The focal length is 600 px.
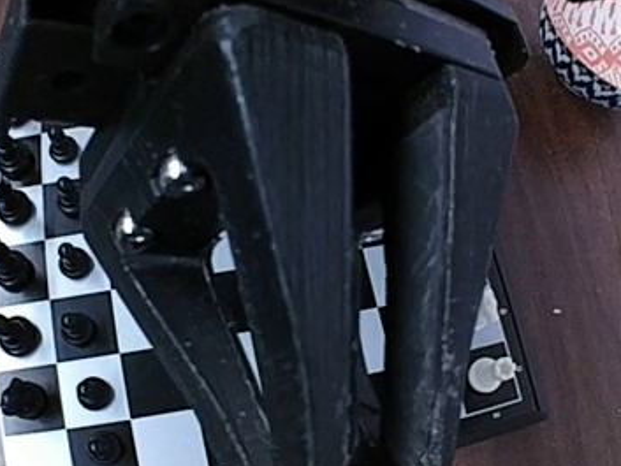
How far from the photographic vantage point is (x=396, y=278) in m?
0.092

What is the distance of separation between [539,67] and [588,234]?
0.129m

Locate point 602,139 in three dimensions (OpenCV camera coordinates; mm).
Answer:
(204, -66, 382)

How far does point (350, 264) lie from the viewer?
7.7cm

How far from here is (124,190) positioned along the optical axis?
97 millimetres

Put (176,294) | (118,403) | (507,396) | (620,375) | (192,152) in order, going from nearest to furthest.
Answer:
(192,152), (176,294), (118,403), (507,396), (620,375)

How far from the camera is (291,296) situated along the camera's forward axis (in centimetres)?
7.2

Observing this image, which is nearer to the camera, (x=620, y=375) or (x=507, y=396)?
(x=507, y=396)

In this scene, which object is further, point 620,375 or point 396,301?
point 620,375

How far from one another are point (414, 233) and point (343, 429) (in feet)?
0.104

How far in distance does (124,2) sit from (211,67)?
0.014 m

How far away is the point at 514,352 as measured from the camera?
0.975 ft

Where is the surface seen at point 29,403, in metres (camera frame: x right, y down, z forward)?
(-0.127, 0.076, 0.241)

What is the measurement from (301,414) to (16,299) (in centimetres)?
24.1

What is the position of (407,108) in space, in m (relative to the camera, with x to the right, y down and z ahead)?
(0.016, -0.020, 0.095)

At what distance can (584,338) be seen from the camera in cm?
32.4

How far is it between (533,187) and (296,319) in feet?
1.048

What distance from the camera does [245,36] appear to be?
0.223 ft

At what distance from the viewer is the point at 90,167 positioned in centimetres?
11.1

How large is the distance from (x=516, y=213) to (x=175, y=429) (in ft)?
0.755

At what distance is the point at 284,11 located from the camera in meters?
0.073

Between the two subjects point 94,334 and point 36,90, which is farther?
point 94,334

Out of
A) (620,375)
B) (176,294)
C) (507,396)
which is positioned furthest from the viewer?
(620,375)
